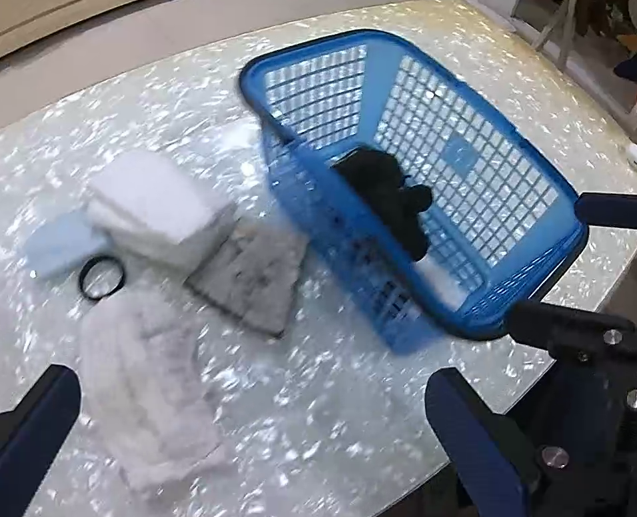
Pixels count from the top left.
Input: Could you check which is nearer to the camera, point (390, 322) or point (588, 299)? Tell me briefly.
Output: Point (390, 322), by the look of it.
Input: Could you check which is nearer to the camera, point (107, 24) or point (224, 115)? Tell me briefly.
Output: Point (224, 115), by the look of it.
Input: Could you check which is nearer to the camera, point (492, 266) or point (414, 350)? Tell me briefly.
Output: Point (414, 350), by the look of it.
Input: Point (66, 346) is how far from the camera in inches? Tell me briefly.
Output: 11.8 in.
Input: Could you work out the distance between point (492, 266) and point (224, 115) in inches? Tell me briefly.
Output: About 13.5 in apart.
